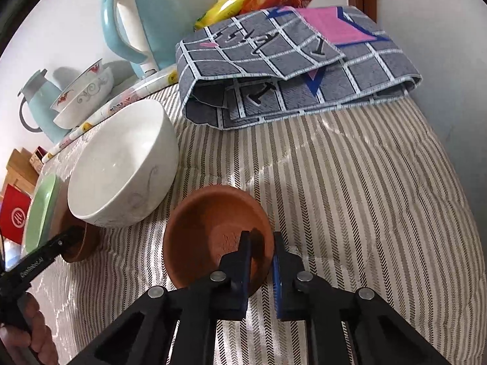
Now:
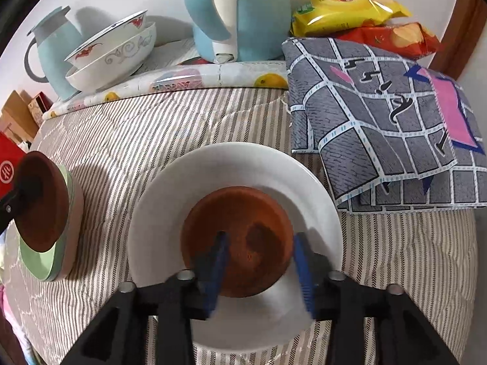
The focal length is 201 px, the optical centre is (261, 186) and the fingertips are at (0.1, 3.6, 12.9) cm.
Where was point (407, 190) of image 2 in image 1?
[288, 98]
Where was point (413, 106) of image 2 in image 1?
[280, 36]
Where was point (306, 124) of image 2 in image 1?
[180, 90]
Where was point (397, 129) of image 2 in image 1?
[259, 56]
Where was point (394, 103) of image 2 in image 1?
[258, 41]
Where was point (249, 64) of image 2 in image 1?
[162, 70]
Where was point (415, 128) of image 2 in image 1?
[284, 49]
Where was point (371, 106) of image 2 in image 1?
[231, 52]
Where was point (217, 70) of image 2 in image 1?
[143, 83]
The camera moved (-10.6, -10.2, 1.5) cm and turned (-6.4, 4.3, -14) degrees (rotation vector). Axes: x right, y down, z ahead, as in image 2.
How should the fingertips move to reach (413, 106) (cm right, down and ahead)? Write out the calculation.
Match in image 1: (280, 36)
Lens distortion: too large to triangulate
Depth ≈ 15.3 cm
Right of the camera ≈ 15.9 cm
Down from the camera ≈ -8.3 cm
Offset = (right, down, depth) - fingertips = (15.9, -8.3, 15.3) - (0.1, 3.6, 12.9) = (15.8, -11.9, 2.4) cm
Would closing now pinch that exact spot? no
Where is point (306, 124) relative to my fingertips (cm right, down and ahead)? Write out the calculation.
Match in image 1: (180, 90)
Lens distortion: too large to triangulate
Depth ≈ 17.0 cm
Right of the camera ≈ 3.9 cm
Down from the camera ≈ -5.5 cm
Offset = (right, down, depth) - fingertips = (3.9, -5.5, 17.0) - (0.1, 3.6, 12.9) = (3.8, -9.1, 4.1) cm
Would closing now pinch that exact spot? no
